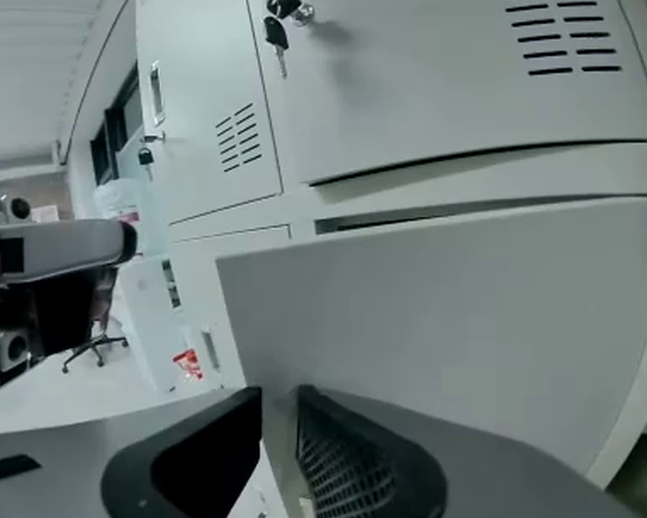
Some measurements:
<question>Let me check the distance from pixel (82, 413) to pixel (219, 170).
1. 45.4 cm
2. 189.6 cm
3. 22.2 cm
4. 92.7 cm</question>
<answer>2</answer>
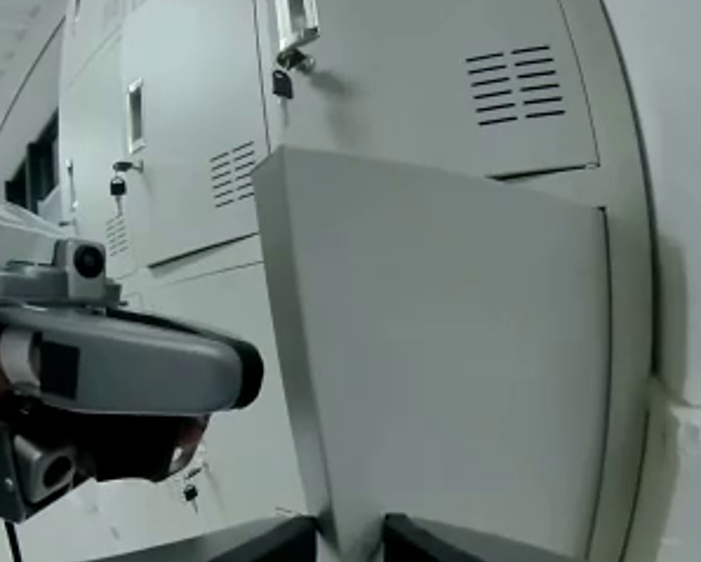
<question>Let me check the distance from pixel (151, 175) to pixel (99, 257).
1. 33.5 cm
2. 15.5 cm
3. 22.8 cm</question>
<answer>1</answer>
